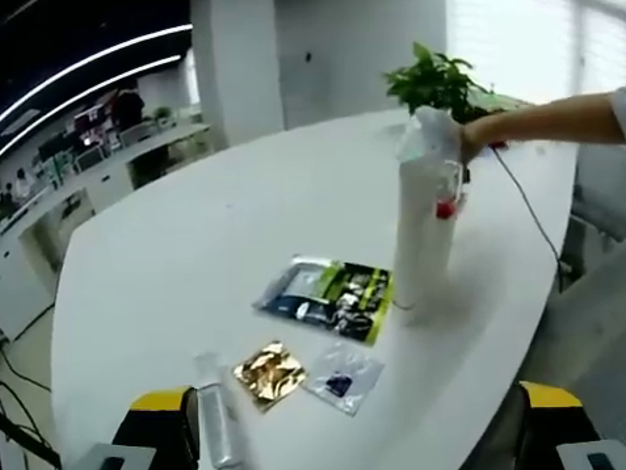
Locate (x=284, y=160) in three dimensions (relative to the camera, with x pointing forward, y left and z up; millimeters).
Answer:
(828, 91, 227)

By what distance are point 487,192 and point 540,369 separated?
442 mm

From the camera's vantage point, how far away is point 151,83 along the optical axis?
4085 millimetres

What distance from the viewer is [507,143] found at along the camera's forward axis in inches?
36.02

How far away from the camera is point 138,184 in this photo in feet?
7.185

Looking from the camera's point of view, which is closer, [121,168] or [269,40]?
[121,168]

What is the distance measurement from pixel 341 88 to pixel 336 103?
18.6 centimetres

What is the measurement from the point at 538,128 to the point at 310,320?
1.285 feet

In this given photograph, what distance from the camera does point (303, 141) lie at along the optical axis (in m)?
1.022

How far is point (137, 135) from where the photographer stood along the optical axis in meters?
2.728

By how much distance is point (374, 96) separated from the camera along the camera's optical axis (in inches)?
98.92

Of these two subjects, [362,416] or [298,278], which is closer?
[362,416]

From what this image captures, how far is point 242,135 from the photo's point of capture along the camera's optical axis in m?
2.665

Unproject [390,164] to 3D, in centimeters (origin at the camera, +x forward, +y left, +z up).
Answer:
(70.9, -20.2, 19.2)

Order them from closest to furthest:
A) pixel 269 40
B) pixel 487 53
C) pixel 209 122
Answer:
1. pixel 487 53
2. pixel 269 40
3. pixel 209 122

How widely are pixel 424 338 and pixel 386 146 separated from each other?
733 millimetres

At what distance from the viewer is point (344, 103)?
2.778 metres

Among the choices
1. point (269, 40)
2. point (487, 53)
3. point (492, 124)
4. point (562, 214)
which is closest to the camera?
point (492, 124)

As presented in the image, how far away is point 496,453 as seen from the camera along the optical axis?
149mm

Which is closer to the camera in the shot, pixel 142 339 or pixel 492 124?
pixel 492 124

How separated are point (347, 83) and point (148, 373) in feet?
9.857

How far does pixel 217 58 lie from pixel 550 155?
262.4 centimetres

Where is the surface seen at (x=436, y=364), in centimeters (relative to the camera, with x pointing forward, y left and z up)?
(23.8, -12.3, -12.9)
